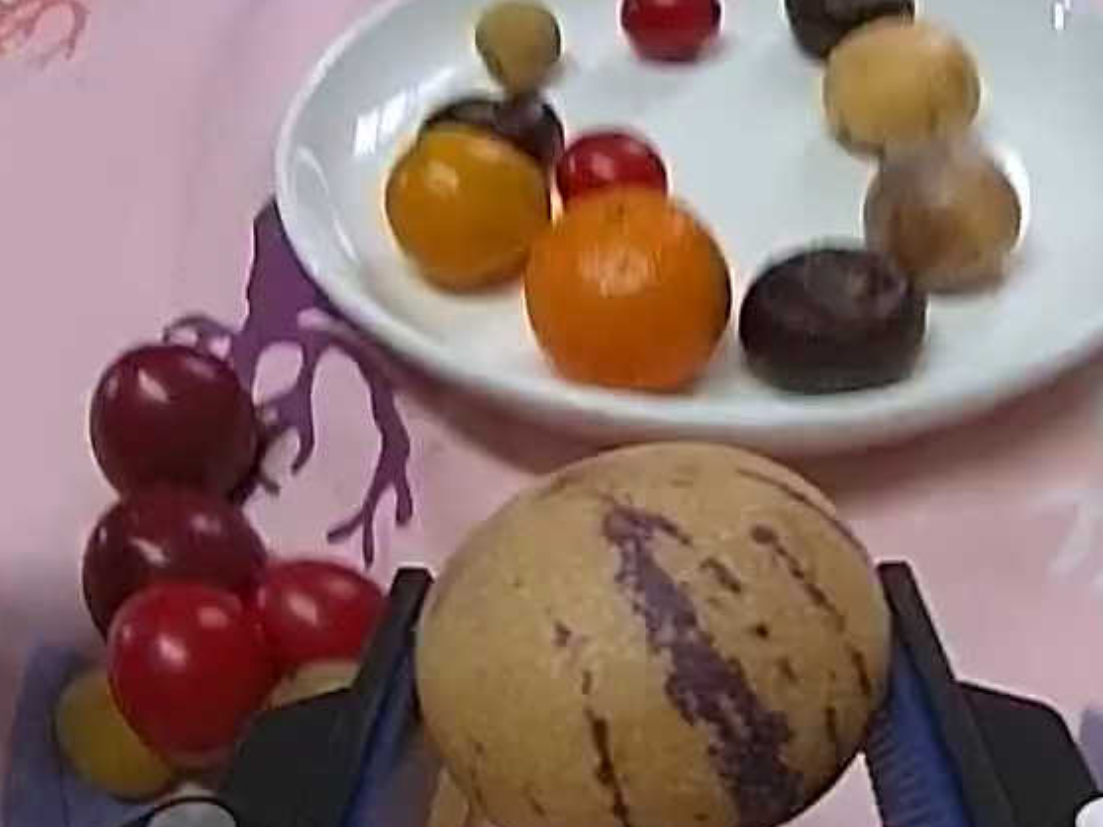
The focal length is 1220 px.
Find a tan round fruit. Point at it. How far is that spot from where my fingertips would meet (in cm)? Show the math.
Where the fingertips would meet: pixel (672, 629), depth ≈ 12.9 cm
Tan round fruit: pixel (650, 657), depth ≈ 8.7 cm
Ahead = object depth - fingertip depth = 8.7 - 12.9 = -4.2 cm
Right of the fingertips ≈ -0.2 cm
Down from the fingertips ≈ -1.0 cm
Total distance = √(ahead² + right² + down²) = √((-4.2)² + (-0.2)² + (-1.0)²) = 4.3 cm
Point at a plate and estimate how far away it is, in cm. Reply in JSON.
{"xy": [1090, 121], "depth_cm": 34.4}
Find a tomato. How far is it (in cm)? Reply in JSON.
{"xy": [187, 657], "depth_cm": 19.1}
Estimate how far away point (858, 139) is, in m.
0.343
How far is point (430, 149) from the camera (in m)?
0.298
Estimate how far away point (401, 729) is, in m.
0.093
